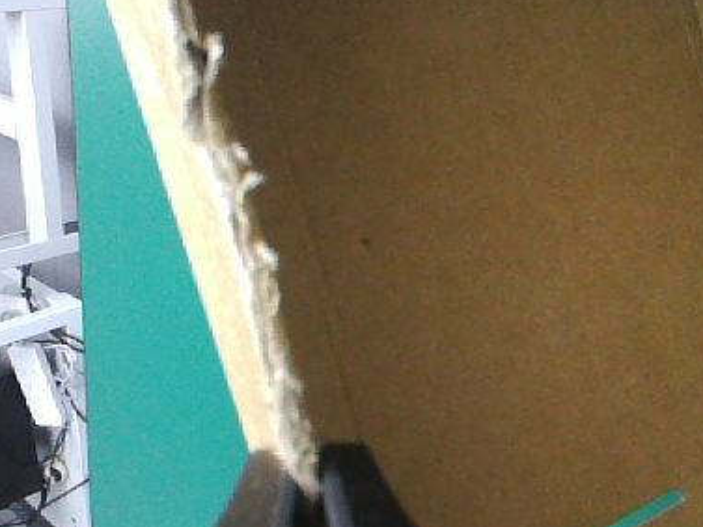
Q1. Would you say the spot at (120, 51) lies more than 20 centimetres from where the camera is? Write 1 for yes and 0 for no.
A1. 1

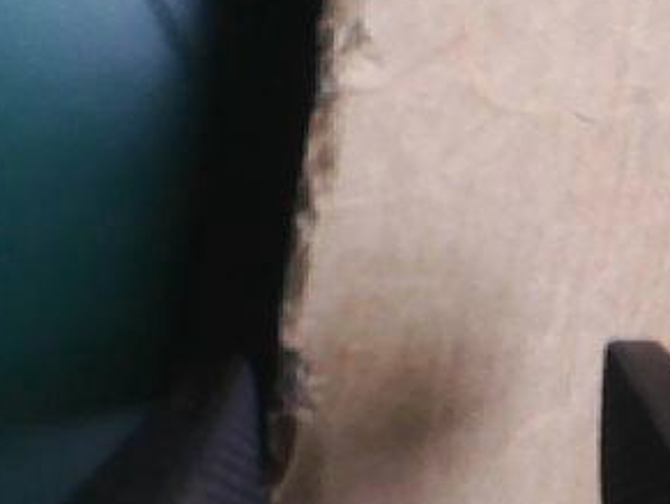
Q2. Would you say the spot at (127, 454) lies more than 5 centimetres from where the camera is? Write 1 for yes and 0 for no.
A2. 1

